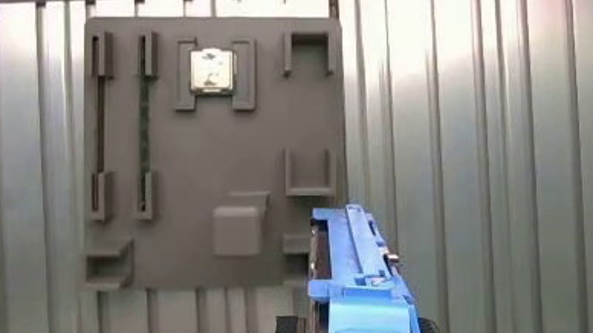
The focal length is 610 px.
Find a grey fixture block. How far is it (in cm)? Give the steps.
Location: (216, 139)
Edge pixels: (215, 19), (215, 286)
Size in the image = 286 - 19 = 267 px
Physical size ≈ 21.5 cm
Distance from the camera = focal length · physical size / size in the image = 610 · 21.5 / 267 = 49.1 cm
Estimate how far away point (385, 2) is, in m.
0.51
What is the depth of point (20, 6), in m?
0.49
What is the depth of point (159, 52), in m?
0.48
